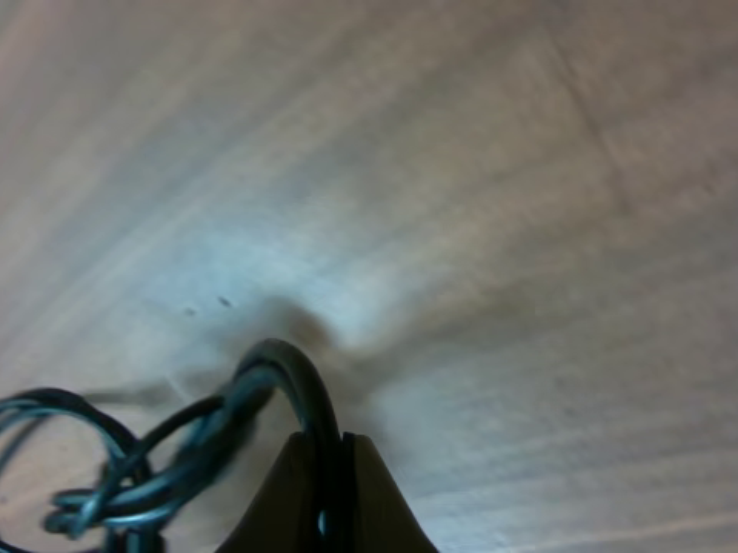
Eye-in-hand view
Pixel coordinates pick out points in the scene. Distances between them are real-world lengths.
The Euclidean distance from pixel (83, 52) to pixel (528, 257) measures 358 mm.
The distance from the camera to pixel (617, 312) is 226 mm.
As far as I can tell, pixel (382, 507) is 66 mm from the camera.
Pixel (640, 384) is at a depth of 224 mm.
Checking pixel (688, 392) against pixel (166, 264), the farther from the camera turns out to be pixel (166, 264).
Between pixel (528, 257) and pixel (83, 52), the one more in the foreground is pixel (528, 257).
